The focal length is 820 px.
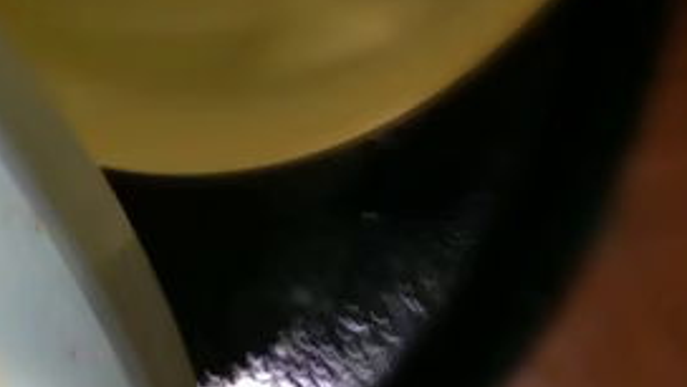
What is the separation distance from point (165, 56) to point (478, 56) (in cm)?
6.7

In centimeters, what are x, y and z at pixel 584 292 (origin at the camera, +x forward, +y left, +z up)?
(19.4, -5.2, -2.2)

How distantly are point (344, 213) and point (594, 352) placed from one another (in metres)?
0.064

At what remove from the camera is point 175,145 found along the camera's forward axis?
0.604ft

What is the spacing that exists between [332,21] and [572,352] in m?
0.092

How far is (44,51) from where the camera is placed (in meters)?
0.183

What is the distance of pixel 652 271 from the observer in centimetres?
19.2

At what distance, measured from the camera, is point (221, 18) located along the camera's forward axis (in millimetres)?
180

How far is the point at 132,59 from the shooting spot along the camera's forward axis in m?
0.183

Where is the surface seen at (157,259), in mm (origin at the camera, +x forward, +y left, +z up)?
(198, 46, -16)

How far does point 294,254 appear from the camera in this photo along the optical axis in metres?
0.194

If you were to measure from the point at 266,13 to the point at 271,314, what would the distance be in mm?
70

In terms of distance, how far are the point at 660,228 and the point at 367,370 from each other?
70 millimetres

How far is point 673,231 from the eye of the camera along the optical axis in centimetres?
19.0

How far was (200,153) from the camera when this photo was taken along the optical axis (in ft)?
0.604

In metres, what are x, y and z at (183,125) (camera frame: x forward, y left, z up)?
(0.184, 0.037, 0.015)

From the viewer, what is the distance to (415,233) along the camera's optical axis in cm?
19.1
